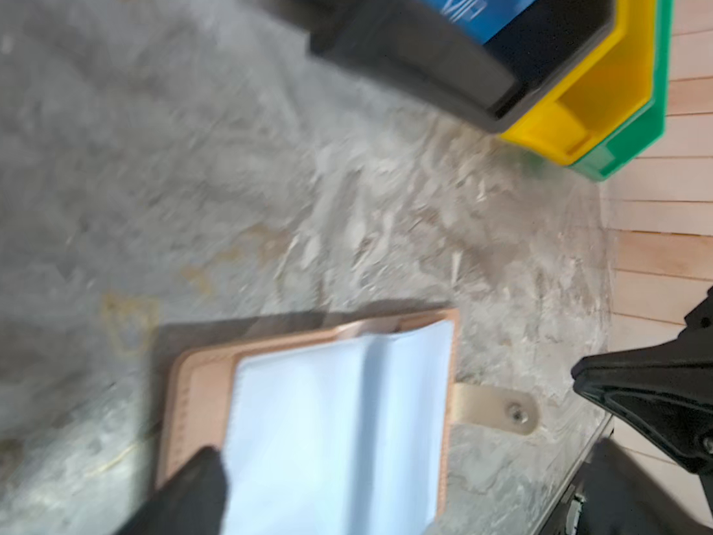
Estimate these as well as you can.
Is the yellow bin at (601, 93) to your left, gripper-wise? no
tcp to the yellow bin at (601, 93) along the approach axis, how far 23.4 centimeters along the approach axis.
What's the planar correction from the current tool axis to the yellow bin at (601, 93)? Go 13.6 centimeters to the right and 2.6 centimeters up.
